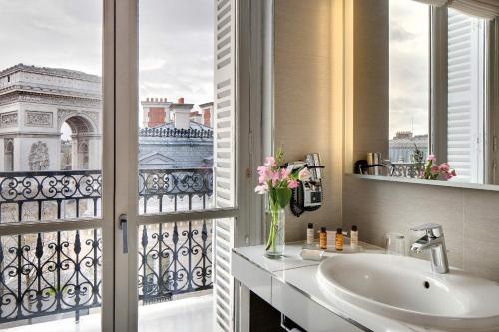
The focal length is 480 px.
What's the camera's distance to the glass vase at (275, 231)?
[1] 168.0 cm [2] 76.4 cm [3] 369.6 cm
[1] 168.0 cm
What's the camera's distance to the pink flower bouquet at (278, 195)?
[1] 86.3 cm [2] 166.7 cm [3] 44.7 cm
[2] 166.7 cm
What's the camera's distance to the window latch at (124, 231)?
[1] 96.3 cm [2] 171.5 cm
[2] 171.5 cm
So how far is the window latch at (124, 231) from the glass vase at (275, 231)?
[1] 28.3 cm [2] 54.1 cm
[2] 54.1 cm
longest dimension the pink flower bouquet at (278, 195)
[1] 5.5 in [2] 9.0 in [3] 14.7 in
[3] 14.7 in
